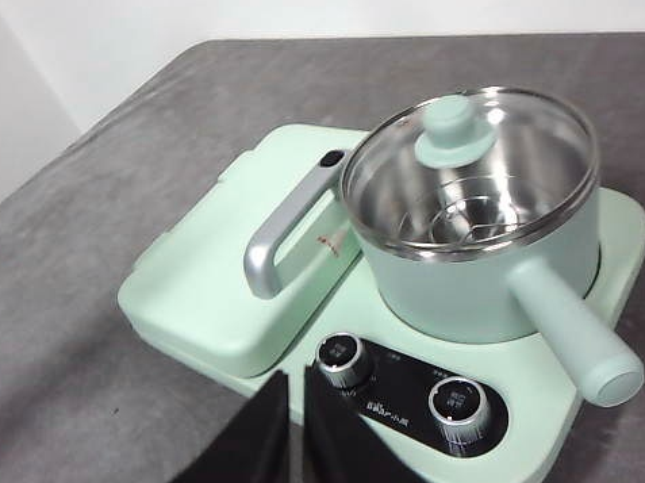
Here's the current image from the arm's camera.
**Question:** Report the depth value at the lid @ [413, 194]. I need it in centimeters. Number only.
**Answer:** 42

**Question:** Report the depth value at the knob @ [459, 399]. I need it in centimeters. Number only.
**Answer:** 35

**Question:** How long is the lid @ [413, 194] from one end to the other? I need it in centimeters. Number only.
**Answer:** 15

